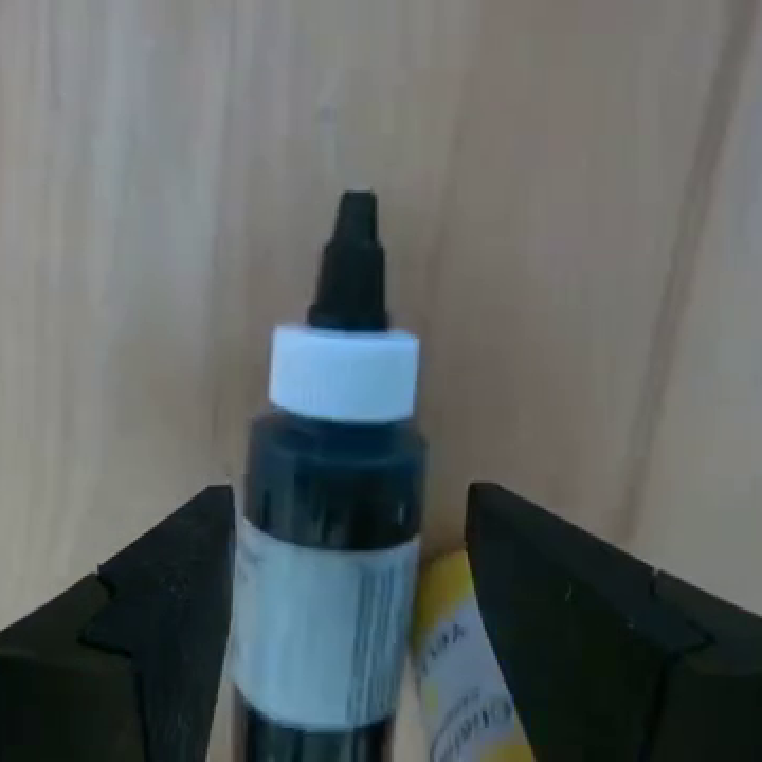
Q: Which vertical direction in the image is the small dark bottle from the white cap seen at x=346, y=371? Choose up or down.
A. up B. down
A: B. down
Q: Check this for me: is the white cap seen at x=346, y=371 narrower than 29 mm?
A. Yes B. No
A: A. Yes
